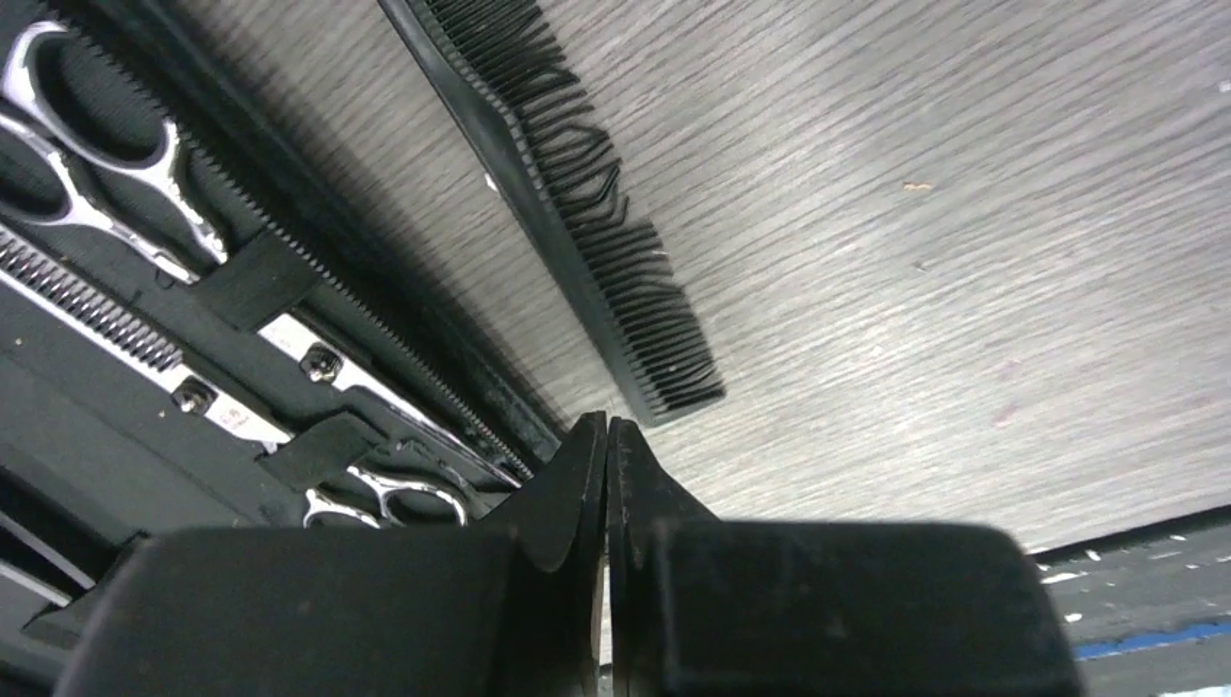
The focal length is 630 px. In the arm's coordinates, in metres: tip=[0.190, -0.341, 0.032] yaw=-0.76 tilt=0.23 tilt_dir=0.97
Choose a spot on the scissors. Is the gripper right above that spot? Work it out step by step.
Scissors: at (44, 134)
Spot straight below the gripper: (605, 381)
Gap right in the image ≈ -0.103 m
Gap up in the image ≈ 0.066 m
Image right, in the arm's axes = (cos(yaw), sin(yaw)) = (cos(-0.76), sin(-0.76)) = (0.725, -0.689)
Image up, in the arm's axes = (-sin(yaw), cos(yaw)) = (0.689, 0.725)
Move = gap right × image right + gap up × image up = -0.103 × (0.725, -0.689) + 0.066 × (0.689, 0.725) = (-0.029, 0.119) m
Goal = tip + move = (0.190, -0.341) + (-0.029, 0.119) = (0.161, -0.222) m
Distance to move = √((-0.029)² + 0.119²) = 0.122 m
Lined up (within 0.02 m)? 0.122 ≥ 0.02, so no
